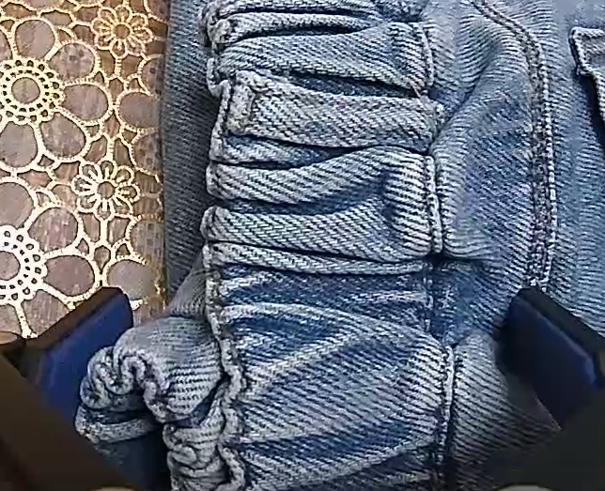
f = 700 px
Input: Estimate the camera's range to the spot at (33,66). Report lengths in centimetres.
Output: Approximately 16.5 cm.
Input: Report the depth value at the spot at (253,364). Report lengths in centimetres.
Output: Approximately 11.6 cm.
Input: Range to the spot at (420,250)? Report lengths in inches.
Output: Approximately 5.1 in.
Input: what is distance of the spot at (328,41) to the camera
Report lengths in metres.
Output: Approximately 0.134 m.
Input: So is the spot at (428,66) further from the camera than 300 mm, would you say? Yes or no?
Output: No.
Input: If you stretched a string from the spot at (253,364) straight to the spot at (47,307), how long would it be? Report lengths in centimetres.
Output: Approximately 6.4 cm.
